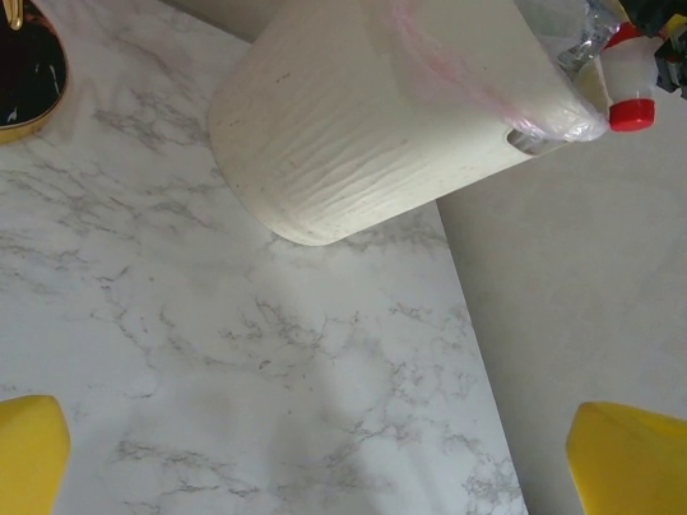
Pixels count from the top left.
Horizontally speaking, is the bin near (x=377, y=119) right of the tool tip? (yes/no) Yes.
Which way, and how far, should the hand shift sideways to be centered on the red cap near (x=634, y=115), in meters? 0.250 meters to the right.
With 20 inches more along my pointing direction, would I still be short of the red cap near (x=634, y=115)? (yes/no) No.
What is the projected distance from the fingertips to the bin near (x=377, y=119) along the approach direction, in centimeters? 32.1 centimeters forward.
